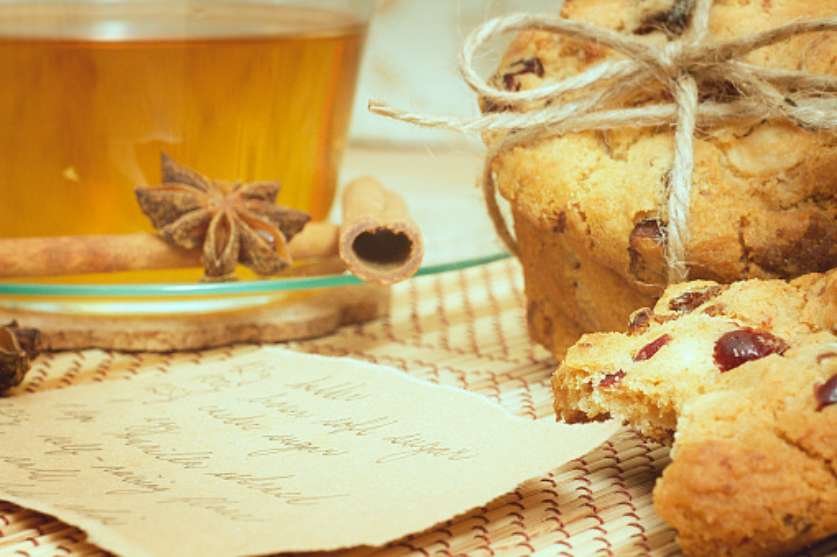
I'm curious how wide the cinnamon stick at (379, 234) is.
0.014m
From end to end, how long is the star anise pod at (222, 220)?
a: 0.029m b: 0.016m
a: 0.029m
